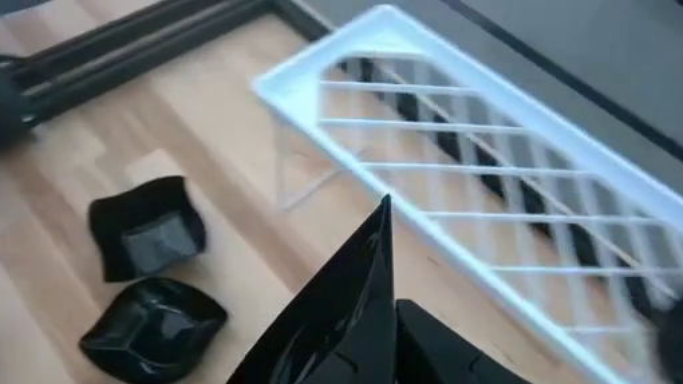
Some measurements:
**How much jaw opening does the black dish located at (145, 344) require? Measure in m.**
0.080 m

